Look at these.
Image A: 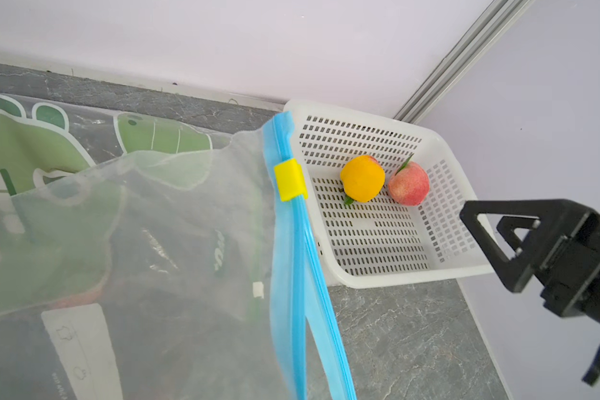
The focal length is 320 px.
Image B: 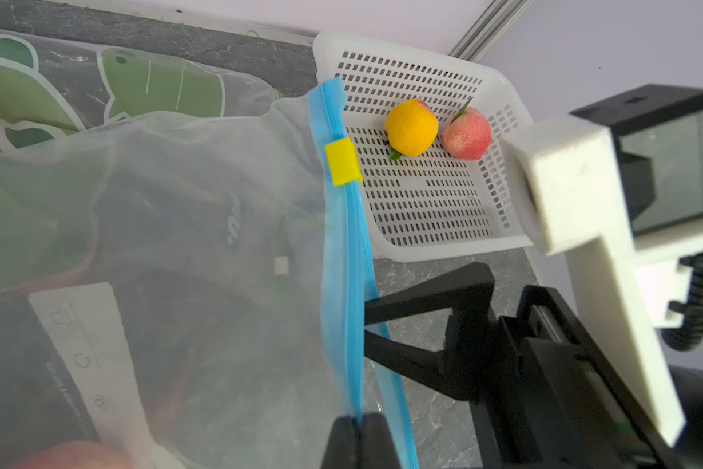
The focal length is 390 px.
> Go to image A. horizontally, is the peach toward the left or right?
Right.
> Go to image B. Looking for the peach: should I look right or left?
Right.
